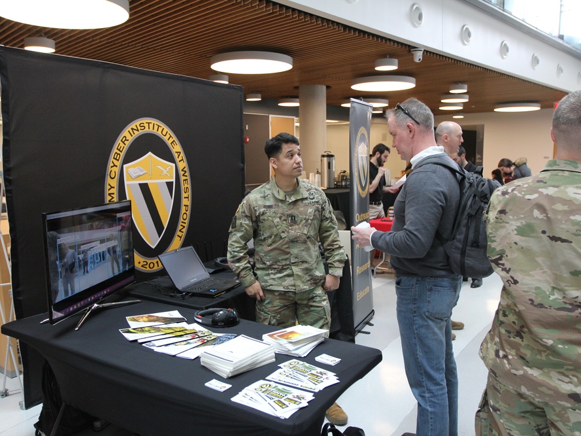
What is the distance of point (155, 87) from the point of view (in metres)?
3.06

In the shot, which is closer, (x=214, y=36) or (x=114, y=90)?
(x=114, y=90)

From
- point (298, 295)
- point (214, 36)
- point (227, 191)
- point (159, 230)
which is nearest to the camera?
point (298, 295)

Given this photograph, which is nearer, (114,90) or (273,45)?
(114,90)

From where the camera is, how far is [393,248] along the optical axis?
1.91m

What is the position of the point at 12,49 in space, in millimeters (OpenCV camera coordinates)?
(-1397, -847, 2223)

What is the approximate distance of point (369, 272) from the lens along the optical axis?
4389 millimetres

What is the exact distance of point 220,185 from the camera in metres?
3.65

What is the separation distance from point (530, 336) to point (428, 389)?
2.54 feet

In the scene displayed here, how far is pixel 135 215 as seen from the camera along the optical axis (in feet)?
9.70

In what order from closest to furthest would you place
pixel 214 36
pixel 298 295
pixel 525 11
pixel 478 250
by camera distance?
pixel 478 250
pixel 298 295
pixel 214 36
pixel 525 11

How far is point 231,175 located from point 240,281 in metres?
1.29

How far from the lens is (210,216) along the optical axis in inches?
140

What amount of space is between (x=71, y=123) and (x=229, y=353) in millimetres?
1765

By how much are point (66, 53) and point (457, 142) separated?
17.2 ft

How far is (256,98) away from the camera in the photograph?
10.1 meters

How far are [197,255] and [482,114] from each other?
1588 centimetres

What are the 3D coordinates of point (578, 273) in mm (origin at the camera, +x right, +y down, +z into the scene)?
(793, 153, 1254)

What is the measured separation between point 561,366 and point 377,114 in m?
16.2

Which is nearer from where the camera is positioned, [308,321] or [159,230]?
[308,321]

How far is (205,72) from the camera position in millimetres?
7608

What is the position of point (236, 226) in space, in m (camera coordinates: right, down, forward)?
(-0.31, 0.05, 2.55)

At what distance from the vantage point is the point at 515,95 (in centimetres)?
1163
